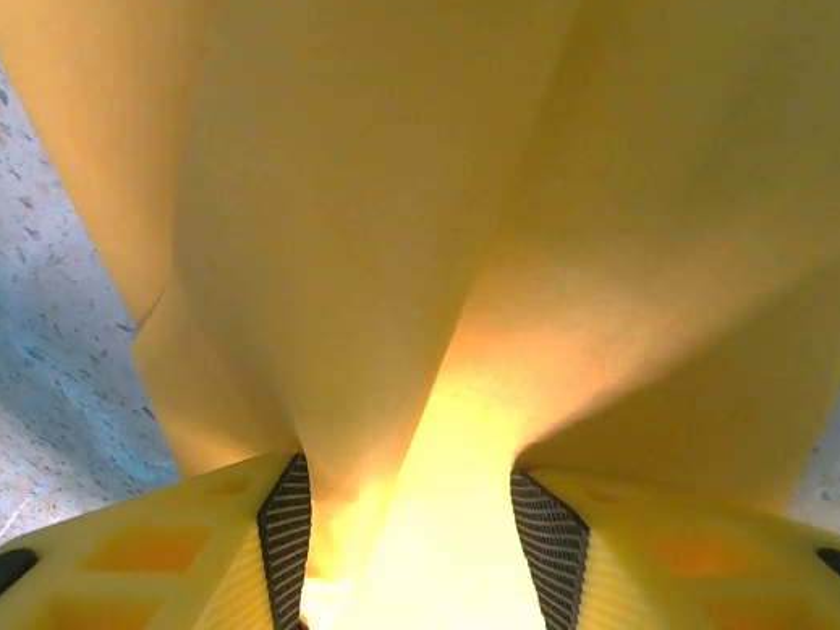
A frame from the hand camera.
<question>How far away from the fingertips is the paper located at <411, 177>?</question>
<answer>About 52 millimetres</answer>
